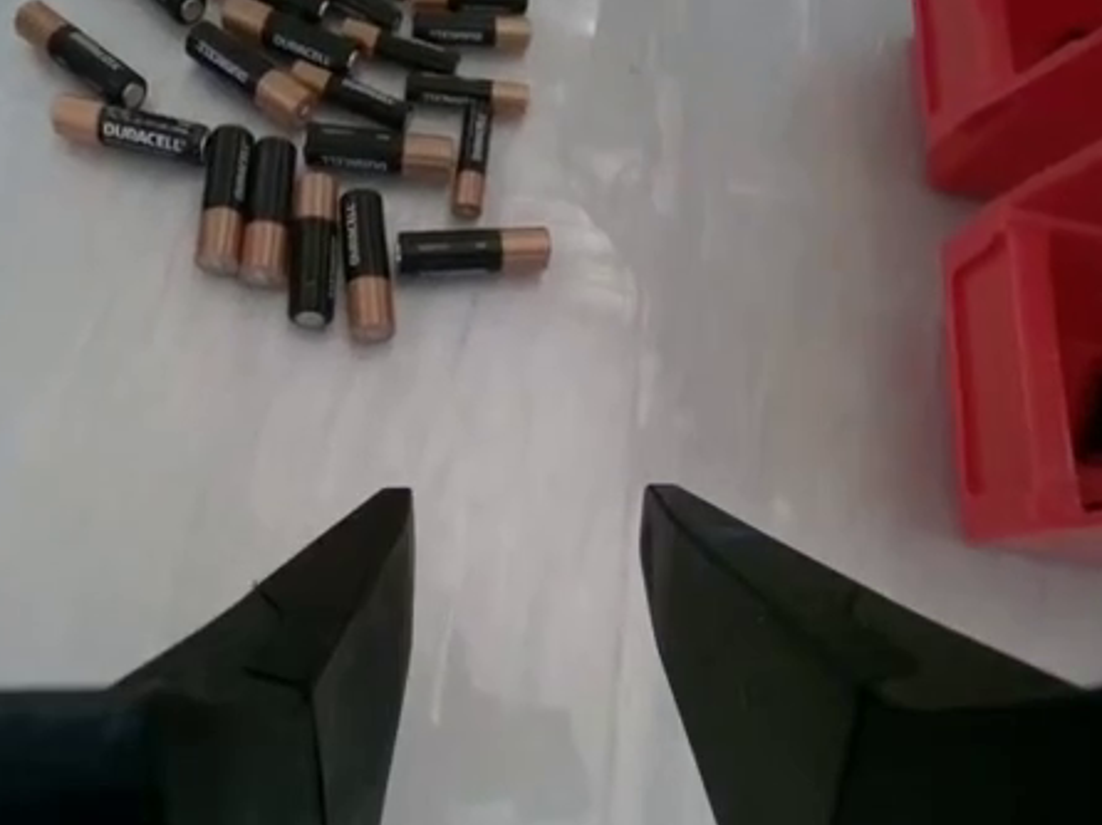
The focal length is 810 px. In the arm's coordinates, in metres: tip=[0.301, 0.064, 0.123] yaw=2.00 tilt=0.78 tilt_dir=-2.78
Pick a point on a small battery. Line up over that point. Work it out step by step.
Small battery: at (315, 187)
Spot straight below the gripper: (455, 640)
Offset right in the image ≈ -0.047 m
Offset up in the image ≈ 0.134 m
Image right, in the arm's axes = (cos(yaw), sin(yaw)) = (cos(2.00), sin(2.00)) = (-0.416, 0.909)
Image up, in the arm's axes = (-sin(yaw), cos(yaw)) = (-0.909, -0.416)
Move = offset right · image right + offset up · image up = -0.047 · (-0.416, 0.909) + 0.134 · (-0.909, -0.416) = (-0.102, -0.098) m
Goal = tip + move = (0.301, 0.064) + (-0.102, -0.098) = (0.199, -0.034) m
Distance to move = √((-0.102)² + (-0.098)²) = 0.141 m
Lined up to begin with (within 0.02 m)? 0.141 ≥ 0.02, so no
